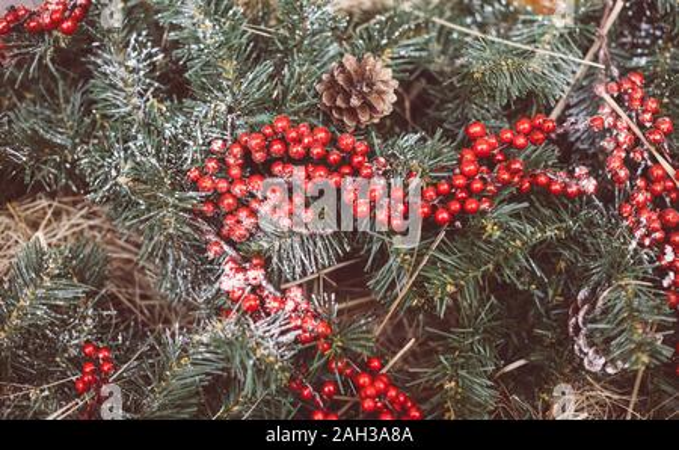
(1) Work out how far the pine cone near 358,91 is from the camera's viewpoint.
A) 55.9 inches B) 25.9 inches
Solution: B
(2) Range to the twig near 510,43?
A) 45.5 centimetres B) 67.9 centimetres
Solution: B
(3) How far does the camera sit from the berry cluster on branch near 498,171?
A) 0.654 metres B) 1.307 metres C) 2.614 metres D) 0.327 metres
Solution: A
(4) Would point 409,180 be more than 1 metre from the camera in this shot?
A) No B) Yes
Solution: A
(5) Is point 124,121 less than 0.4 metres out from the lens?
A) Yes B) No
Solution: B
